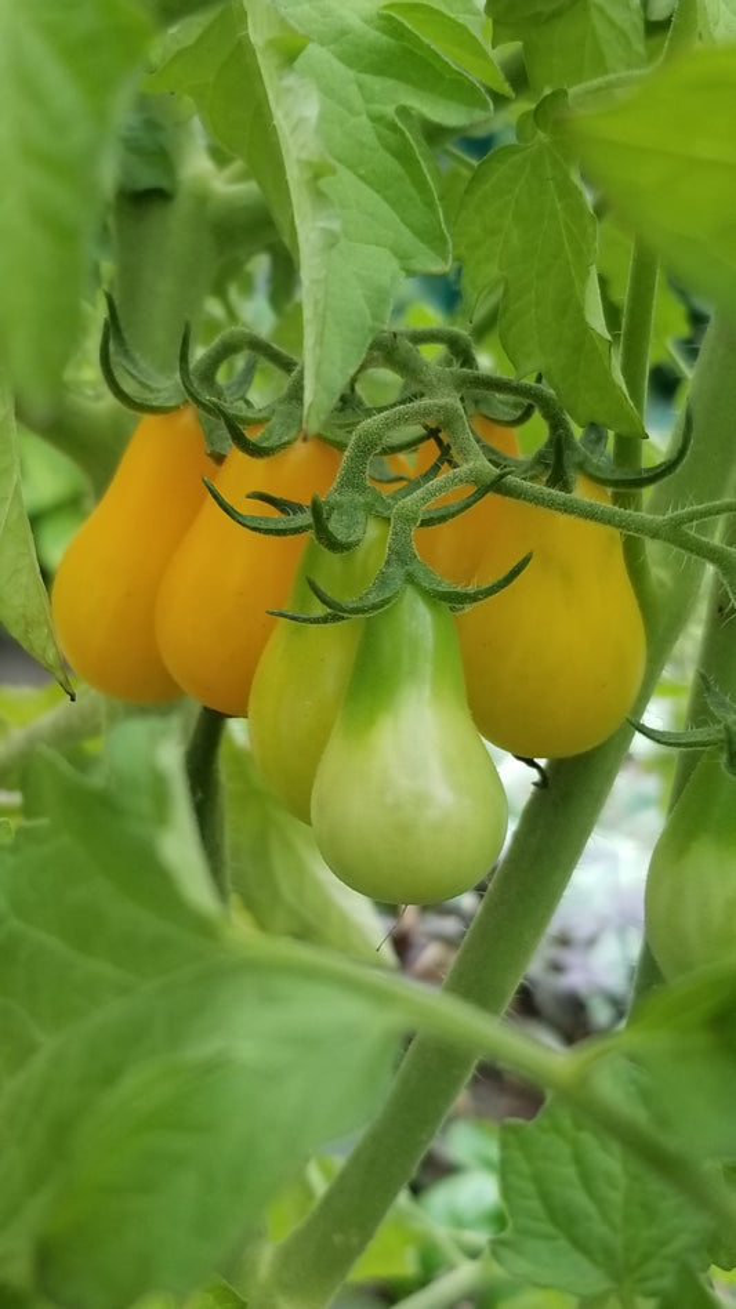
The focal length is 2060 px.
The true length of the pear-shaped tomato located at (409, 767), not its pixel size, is 4.1 cm.
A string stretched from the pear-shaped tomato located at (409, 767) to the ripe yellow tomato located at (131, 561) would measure 8.3 cm.
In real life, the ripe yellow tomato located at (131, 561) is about 4.5 cm long.
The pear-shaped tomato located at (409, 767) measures 2.3 cm across.
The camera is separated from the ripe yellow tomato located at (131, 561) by 32.8 cm.
